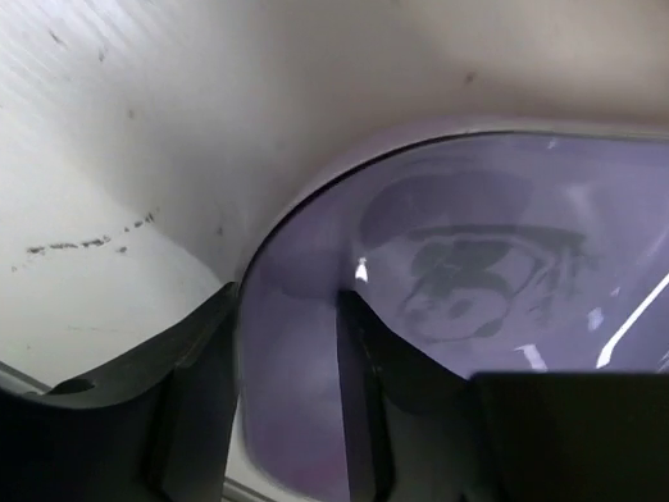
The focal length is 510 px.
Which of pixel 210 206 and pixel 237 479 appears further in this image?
pixel 237 479

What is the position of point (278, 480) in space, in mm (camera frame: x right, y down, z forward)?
(-25, 102, 224)

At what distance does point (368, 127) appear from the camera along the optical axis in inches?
4.65

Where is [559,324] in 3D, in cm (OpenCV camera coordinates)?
(7.1, 2.3, 16.3)

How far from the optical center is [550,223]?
0.445 ft

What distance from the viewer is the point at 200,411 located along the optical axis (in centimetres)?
9.2

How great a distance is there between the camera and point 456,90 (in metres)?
0.11

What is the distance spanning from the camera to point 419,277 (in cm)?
14.6

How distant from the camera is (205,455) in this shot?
0.10 m

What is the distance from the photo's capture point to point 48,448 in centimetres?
4.5

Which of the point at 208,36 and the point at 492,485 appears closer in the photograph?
the point at 492,485

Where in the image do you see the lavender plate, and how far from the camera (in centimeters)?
(501, 249), 14.1 centimeters

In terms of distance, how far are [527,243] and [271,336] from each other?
0.08 metres

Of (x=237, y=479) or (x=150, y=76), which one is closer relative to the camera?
(x=150, y=76)

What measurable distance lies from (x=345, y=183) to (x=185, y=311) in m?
0.07

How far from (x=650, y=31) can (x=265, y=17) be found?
0.08 meters

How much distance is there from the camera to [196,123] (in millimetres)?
114

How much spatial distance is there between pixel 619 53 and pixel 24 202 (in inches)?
5.74
